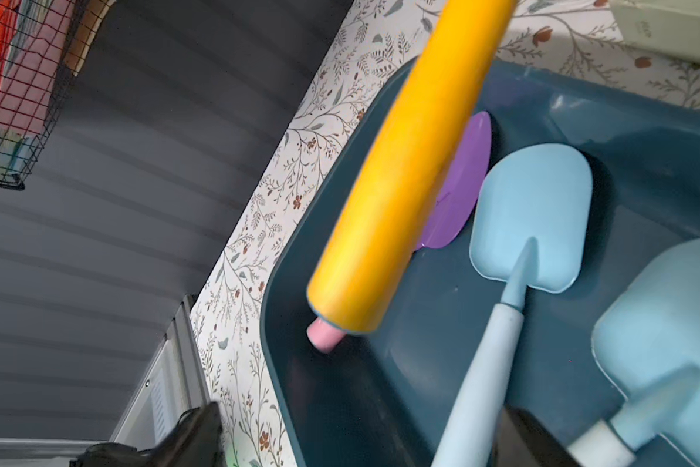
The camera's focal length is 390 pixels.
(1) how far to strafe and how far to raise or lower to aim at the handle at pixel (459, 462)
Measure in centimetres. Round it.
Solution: Jog 5 centimetres right and 12 centimetres down.
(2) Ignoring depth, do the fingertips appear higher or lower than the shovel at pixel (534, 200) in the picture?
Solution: In the picture, the fingertips appear lower than the shovel at pixel (534, 200).
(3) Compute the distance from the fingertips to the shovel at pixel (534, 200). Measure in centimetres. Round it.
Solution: roughly 19 centimetres
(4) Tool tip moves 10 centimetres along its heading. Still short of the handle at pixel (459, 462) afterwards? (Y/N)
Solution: N
